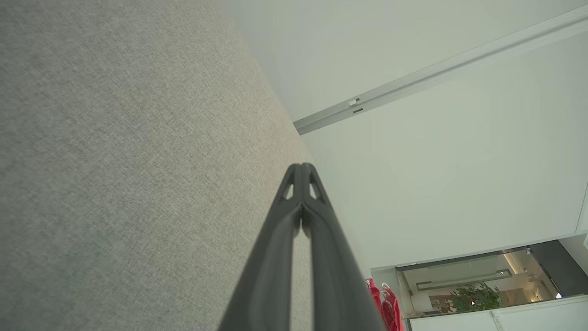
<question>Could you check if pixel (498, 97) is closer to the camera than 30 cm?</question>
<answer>no</answer>
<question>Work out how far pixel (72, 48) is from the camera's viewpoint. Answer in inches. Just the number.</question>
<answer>5.5</answer>
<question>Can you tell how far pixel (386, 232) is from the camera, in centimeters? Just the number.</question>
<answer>111.5</answer>
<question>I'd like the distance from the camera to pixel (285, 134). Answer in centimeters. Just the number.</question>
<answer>40.5</answer>
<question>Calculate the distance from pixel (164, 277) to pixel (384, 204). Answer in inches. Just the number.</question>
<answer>39.4</answer>
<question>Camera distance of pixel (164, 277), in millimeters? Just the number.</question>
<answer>154</answer>
